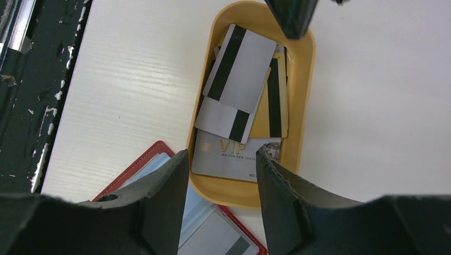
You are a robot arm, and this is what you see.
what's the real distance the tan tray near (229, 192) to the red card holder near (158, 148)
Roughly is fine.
~8 cm

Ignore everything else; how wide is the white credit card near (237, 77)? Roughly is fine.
~5 cm

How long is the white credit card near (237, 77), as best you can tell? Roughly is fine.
~8 cm

